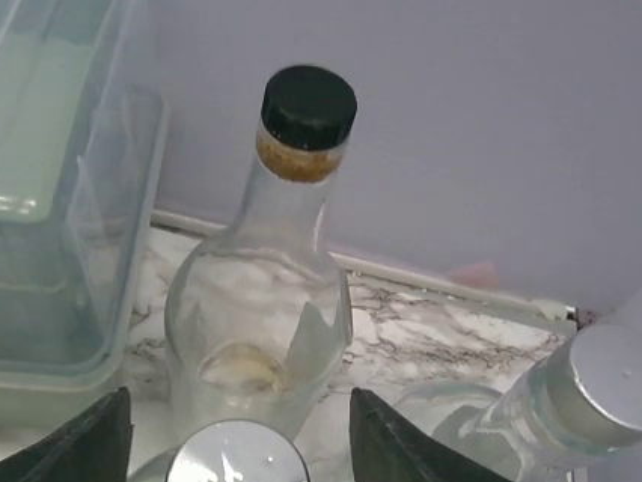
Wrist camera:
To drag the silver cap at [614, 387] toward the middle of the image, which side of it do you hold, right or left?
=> left
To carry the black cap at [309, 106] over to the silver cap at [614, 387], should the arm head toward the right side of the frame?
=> yes
